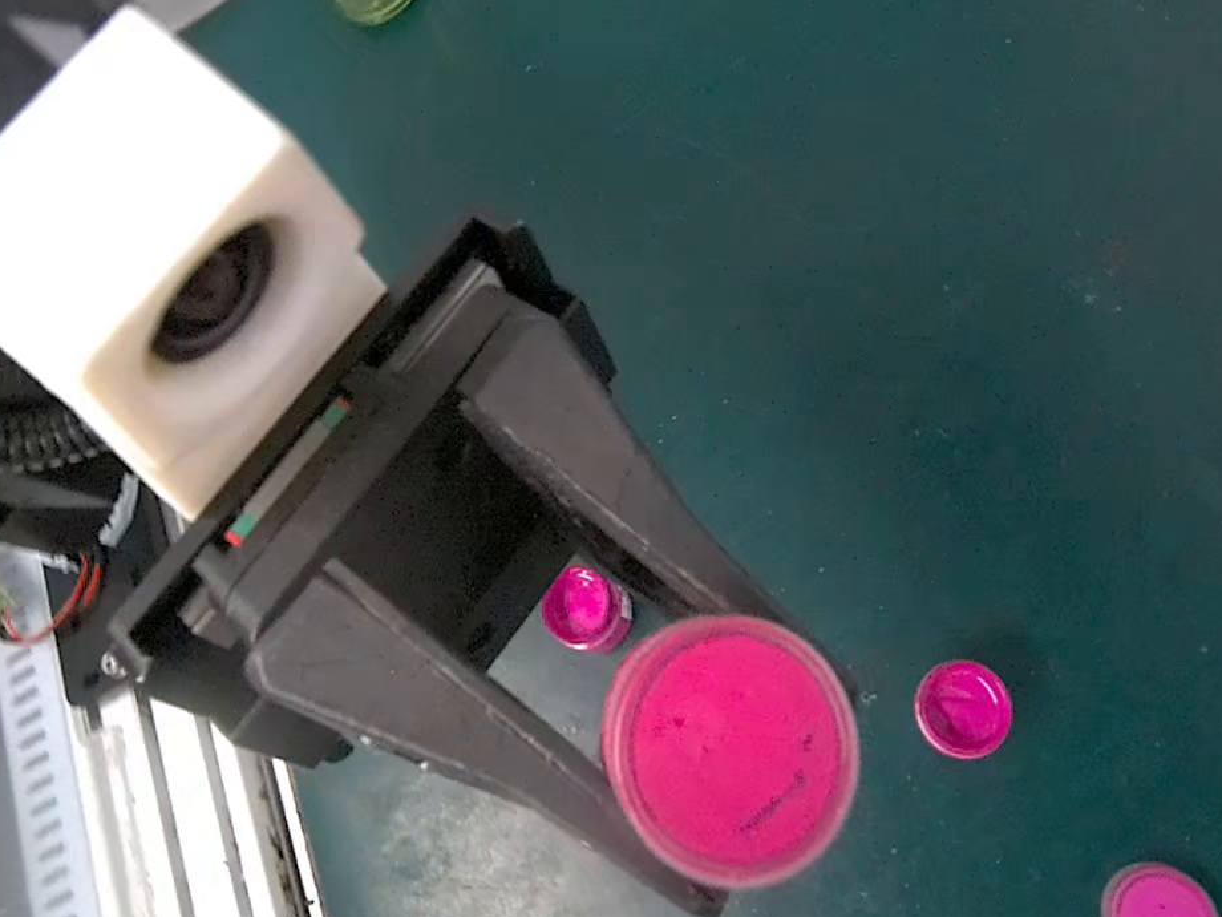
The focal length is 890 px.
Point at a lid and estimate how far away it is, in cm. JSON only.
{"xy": [729, 747], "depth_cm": 11.6}
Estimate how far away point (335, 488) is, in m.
0.151
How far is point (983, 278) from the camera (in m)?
0.387
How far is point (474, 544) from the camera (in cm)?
17.2
